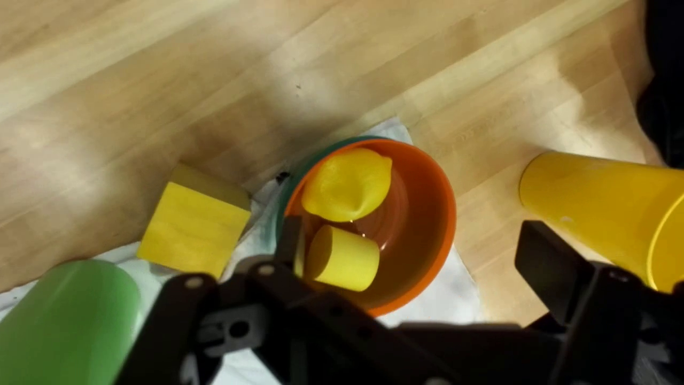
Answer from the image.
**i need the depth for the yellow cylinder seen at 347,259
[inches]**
10.2 in or so.

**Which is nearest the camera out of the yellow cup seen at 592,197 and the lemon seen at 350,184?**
Closer: the lemon

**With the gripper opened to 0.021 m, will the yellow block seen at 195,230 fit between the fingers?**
Nope.

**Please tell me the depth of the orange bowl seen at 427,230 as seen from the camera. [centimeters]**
The depth is 29.7 cm.

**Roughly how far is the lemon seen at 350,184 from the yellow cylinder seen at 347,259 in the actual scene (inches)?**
~2.0 in

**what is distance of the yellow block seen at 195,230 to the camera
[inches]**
Looks like 9.3 in.

